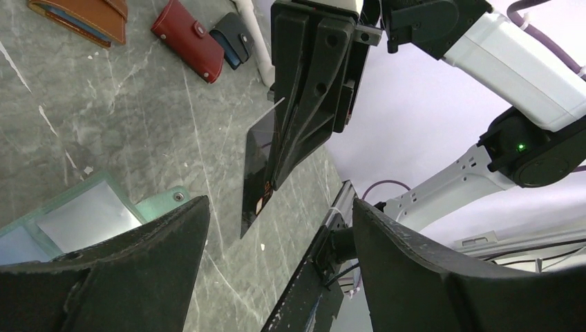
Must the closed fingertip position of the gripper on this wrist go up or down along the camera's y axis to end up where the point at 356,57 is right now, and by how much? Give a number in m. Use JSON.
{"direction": "up", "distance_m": 0.102}

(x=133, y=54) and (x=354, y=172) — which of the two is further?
(x=354, y=172)

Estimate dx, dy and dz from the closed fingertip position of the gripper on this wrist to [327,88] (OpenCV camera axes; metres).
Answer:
(0.031, -0.073, 0.060)

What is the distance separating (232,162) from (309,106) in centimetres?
24.4

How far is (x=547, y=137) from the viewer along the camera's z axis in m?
0.345

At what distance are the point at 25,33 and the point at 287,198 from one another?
0.397 m

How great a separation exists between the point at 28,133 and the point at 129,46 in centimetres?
16.3

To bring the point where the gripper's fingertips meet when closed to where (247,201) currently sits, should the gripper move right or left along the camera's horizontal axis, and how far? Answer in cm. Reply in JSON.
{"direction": "left", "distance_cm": 2.3}

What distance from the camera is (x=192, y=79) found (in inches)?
16.64

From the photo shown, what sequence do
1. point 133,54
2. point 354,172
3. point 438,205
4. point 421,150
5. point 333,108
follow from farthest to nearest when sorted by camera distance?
point 354,172, point 421,150, point 438,205, point 133,54, point 333,108

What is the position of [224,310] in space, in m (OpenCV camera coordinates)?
(-0.076, 0.160, 0.334)

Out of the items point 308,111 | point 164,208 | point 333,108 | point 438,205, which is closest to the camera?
point 308,111

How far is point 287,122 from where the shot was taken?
221 mm

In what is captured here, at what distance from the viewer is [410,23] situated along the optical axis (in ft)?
0.827

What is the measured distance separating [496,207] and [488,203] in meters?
0.020

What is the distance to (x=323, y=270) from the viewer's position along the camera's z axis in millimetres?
539

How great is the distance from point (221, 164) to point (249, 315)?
196 millimetres

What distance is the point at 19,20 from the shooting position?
0.253m

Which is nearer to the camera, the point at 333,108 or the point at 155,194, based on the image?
the point at 333,108

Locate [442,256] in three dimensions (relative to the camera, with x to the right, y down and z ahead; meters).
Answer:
(0.039, 0.023, 0.077)

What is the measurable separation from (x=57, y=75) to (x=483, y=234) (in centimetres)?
96.1

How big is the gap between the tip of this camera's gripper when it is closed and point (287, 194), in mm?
393

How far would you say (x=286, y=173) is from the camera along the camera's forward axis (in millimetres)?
235

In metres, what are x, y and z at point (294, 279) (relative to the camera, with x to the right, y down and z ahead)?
(0.004, 0.176, 0.469)

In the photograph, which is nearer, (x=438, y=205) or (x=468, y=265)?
(x=468, y=265)

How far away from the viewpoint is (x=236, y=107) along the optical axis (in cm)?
49.5

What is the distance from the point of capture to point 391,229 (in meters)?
0.101
